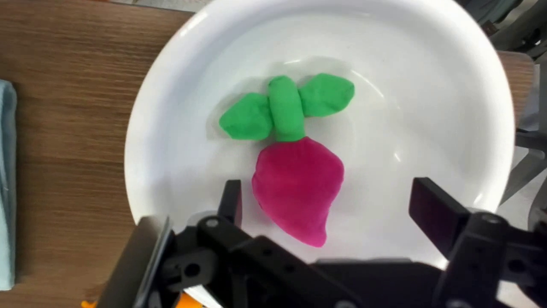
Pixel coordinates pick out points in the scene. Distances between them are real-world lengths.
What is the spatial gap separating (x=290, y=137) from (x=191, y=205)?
0.082m

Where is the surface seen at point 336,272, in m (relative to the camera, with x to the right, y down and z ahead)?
(0.018, 0.034, 0.090)

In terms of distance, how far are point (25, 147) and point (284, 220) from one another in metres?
0.191

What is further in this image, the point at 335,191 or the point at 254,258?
the point at 335,191

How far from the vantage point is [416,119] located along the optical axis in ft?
0.755

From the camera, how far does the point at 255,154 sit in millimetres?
238

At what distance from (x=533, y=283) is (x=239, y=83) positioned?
0.592 feet

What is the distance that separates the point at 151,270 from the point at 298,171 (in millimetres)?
140

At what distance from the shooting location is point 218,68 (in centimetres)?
19.6

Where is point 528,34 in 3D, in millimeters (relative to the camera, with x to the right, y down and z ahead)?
(612, -289, 755)

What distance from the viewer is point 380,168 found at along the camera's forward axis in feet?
0.823

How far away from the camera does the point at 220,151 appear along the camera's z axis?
0.230 meters

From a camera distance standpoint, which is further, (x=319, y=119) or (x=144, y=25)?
(x=319, y=119)

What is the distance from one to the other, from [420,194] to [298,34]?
117 mm

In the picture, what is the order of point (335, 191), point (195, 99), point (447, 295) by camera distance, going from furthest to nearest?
point (335, 191) → point (195, 99) → point (447, 295)

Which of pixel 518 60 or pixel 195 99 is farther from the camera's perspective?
pixel 518 60

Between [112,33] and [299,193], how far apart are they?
16.4cm

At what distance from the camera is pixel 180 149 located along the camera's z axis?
0.199 metres

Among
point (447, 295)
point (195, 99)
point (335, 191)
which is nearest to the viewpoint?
point (447, 295)

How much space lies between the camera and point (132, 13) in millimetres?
205

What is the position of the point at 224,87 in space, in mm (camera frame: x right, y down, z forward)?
(-33, -45, 211)

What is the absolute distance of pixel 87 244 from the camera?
249 mm

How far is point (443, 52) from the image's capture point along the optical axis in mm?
188
